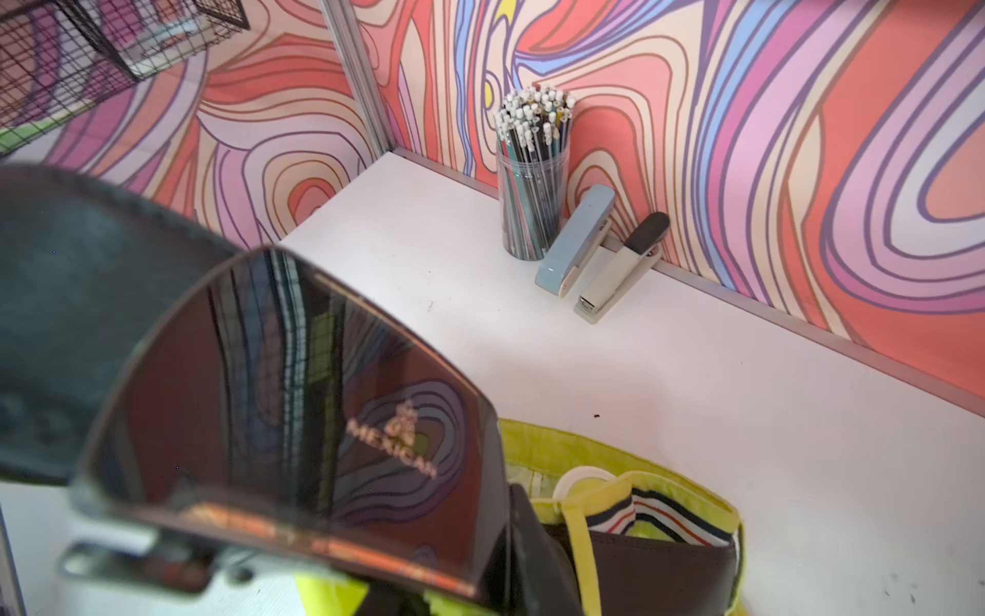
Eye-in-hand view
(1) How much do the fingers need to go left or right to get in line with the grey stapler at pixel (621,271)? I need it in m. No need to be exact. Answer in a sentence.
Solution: I need to move sideways to line up with the grey stapler at pixel (621,271), and the move is 0.17 meters to the right.
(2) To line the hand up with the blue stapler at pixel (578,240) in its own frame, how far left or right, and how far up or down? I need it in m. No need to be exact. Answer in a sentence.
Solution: Aligning the claw with the blue stapler at pixel (578,240) in the end effector's frame takes 0.13 meters to the right and 0.04 meters down.
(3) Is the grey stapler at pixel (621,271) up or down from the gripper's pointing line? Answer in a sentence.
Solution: In gripper coordinates, the vertical direction toward the grey stapler at pixel (621,271) is down.
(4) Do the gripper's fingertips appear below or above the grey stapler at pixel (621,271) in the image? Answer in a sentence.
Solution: In the image, the gripper's fingertips are below the grey stapler at pixel (621,271).
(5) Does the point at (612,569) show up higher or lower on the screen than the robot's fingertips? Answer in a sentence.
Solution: In the frame, the point at (612,569) appears lower than the robot's fingertips.
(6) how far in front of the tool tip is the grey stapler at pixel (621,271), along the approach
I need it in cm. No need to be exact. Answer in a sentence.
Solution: Ignoring sideways offset, the grey stapler at pixel (621,271) is ahead of the fingertips along the gripper's axis by 33 centimeters.
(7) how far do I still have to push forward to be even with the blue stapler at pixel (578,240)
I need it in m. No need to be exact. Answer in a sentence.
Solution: Projected onto the approach axis, the distance from the fingertips to the blue stapler at pixel (578,240) comes to 0.36 meters.
